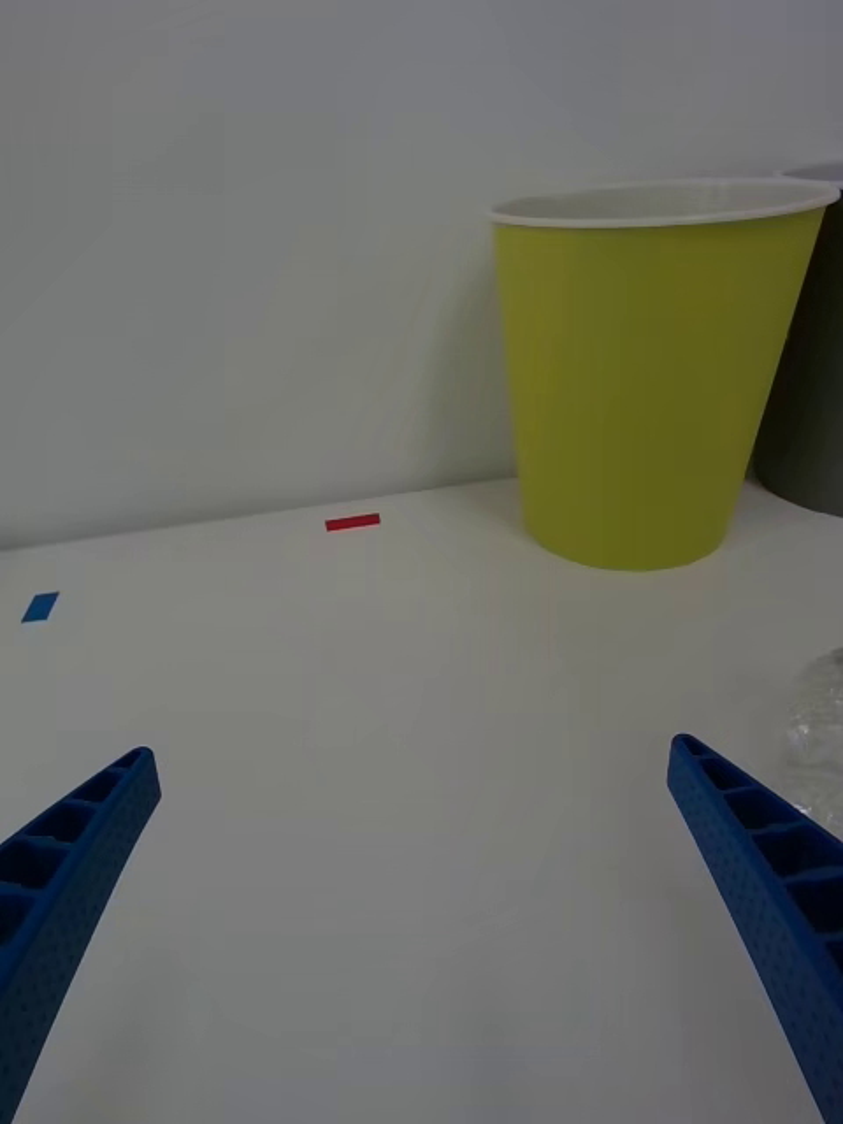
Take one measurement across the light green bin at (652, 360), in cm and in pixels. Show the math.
Physical size ≈ 28.1 cm
Edges: (662, 181), (692, 561)
Size in pixels = √((692 - 662)² + (561 - 181)²) = 381 px
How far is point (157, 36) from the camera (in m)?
0.437
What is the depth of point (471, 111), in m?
0.484
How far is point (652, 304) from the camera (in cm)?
37.9
